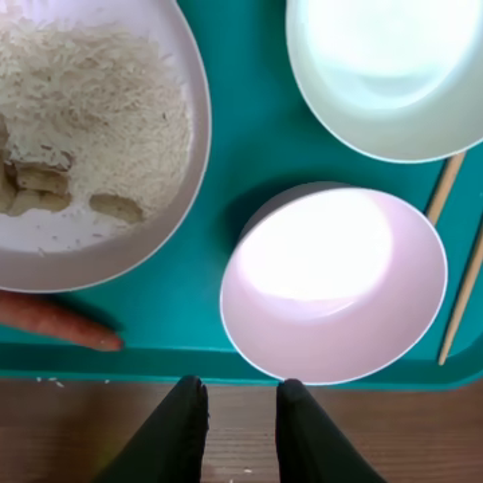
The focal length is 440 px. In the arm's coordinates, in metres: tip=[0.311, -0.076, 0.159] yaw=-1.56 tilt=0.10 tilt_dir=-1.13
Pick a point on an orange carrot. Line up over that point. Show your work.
Orange carrot: pixel (19, 310)
Going straight down, the gripper lands at: (217, 184)
Offset right in the picture ≈ -0.113 m
Offset up in the picture ≈ -0.066 m
Picture right, in the arm's axes = (cos(yaw), sin(yaw)) = (cos(-1.56), sin(-1.56)) = (0.011, -1.000)
Picture up, in the arm's axes = (-sin(yaw), cos(yaw)) = (1.000, 0.011)
Move = offset right × picture right + offset up × picture up = -0.113 × (0.011, -1.000) + (-0.066) × (1.000, 0.011) = (-0.067, 0.112) m
Goal = tip + move = (0.311, -0.076) + (-0.067, 0.112) = (0.244, 0.036) m
Length of the move = √((-0.067)² + 0.112²) = 0.131 m
Already lined up (within 0.02 m)? 0.131 ≥ 0.02, so no
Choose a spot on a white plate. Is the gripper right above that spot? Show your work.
White plate: pixel (40, 252)
Going straight down, the gripper lands at: (217, 184)
Offset right in the picture ≈ -0.101 m
Offset up in the picture ≈ -0.038 m
Picture right, in the arm's axes = (cos(yaw), sin(yaw)) = (cos(-1.56), sin(-1.56)) = (0.011, -1.000)
Picture up, in the arm's axes = (-sin(yaw), cos(yaw)) = (1.000, 0.011)
Move = offset right × picture right + offset up × picture up = -0.101 × (0.011, -1.000) + (-0.038) × (1.000, 0.011) = (-0.039, 0.101) m
Goal = tip + move = (0.311, -0.076) + (-0.039, 0.101) = (0.272, 0.025) m
Length of the move = √((-0.039)² + 0.101²) = 0.108 m
Lined up (within 0.02 m)? 0.108 ≥ 0.02, so no
